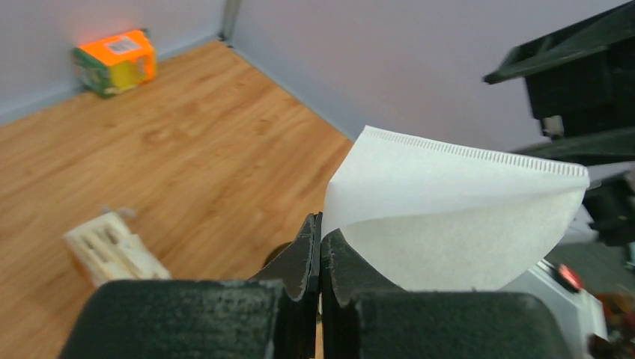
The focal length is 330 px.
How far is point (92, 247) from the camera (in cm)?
36.2
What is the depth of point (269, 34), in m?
0.868
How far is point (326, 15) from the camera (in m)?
0.771
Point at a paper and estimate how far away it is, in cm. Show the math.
Location: (453, 213)
Edges: (326, 197), (559, 239)
Apparent size = sqrt((559 - 326)**2 + (239 - 197)**2) = 237 px
Actual size ~ 10.7 cm
Depth = focal length * actual size / apparent size = 330 * 10.7 / 237 = 14.9 cm
